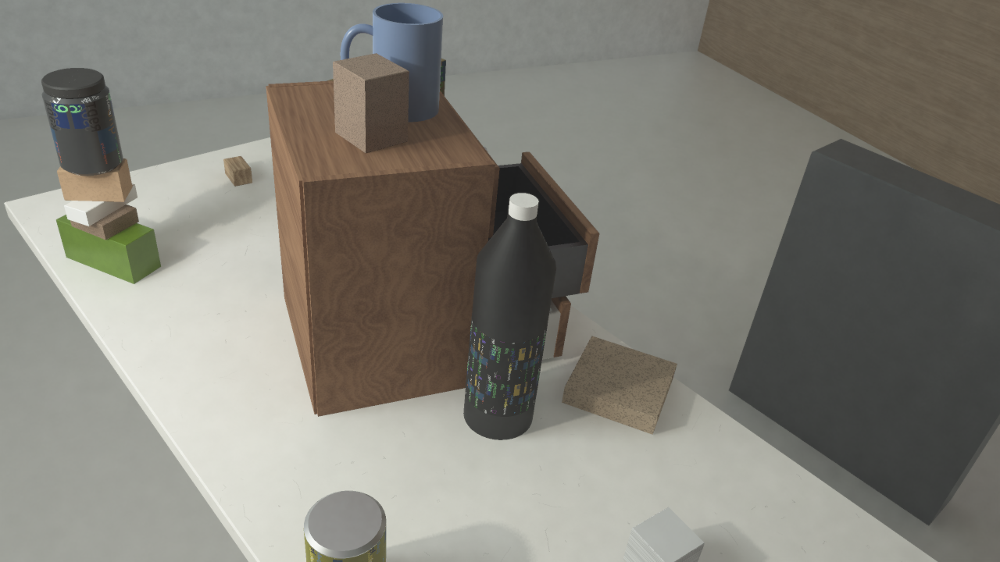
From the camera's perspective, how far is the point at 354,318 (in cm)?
90.1

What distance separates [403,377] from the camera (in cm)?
98.1

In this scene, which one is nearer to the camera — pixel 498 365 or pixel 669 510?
pixel 669 510

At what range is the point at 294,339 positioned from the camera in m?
1.080

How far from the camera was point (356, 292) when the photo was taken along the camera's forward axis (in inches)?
34.67

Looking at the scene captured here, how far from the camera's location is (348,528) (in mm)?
710

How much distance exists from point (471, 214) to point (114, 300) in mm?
575

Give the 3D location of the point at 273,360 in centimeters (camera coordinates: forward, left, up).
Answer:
(104.3, 29.9, -10.5)

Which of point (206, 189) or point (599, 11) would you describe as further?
point (599, 11)

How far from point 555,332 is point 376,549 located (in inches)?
16.93

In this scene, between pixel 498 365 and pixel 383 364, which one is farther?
pixel 383 364

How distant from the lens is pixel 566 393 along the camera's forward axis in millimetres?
1013

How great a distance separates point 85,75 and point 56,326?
5.412 feet

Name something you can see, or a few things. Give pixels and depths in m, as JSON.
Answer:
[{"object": "block", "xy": [237, 171], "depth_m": 1.388}, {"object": "box", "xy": [97, 185], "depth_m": 1.092}]

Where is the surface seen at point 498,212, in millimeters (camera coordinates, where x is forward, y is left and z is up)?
(1176, 2, 102)

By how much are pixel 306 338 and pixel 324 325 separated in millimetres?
51

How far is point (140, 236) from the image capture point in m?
1.131

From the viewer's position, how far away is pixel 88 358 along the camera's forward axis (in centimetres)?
230.9
